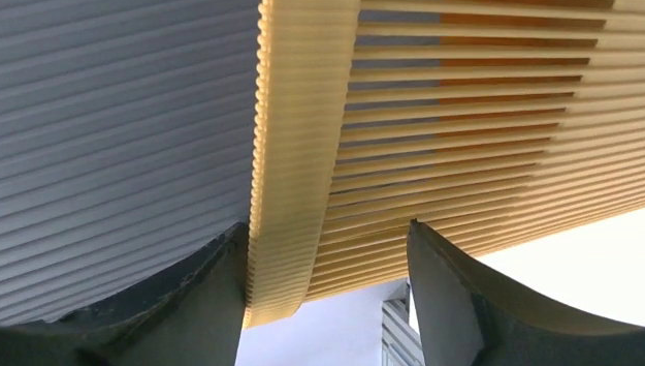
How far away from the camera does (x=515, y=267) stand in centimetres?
43.5

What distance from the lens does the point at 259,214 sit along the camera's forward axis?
0.117 meters

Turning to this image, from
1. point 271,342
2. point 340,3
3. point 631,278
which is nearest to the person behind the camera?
point 340,3

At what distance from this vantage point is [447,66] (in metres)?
0.119

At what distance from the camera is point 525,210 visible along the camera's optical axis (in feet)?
0.539

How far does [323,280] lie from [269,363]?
0.593 metres

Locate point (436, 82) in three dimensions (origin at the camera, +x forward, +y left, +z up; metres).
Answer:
(0.121, -0.032, 0.028)

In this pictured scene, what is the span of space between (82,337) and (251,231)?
71mm

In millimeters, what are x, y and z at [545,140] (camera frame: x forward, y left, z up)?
(146, -75, 15)

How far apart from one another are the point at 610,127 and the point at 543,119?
33 mm

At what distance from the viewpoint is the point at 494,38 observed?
12.0 cm

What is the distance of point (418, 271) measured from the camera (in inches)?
5.13

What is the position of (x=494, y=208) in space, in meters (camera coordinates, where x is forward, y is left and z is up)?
(0.157, -0.062, -0.009)

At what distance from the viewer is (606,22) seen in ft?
0.408

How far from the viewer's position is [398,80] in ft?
0.373

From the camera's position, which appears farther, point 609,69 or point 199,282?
point 609,69

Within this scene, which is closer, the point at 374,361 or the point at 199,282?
the point at 199,282

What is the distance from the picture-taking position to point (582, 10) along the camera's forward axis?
118 mm

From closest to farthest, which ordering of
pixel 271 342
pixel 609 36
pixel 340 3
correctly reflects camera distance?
pixel 340 3 → pixel 609 36 → pixel 271 342

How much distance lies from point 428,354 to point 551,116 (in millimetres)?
84

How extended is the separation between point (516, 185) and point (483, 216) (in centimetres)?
1.6

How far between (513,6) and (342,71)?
0.163 ft

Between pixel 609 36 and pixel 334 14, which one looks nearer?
pixel 334 14
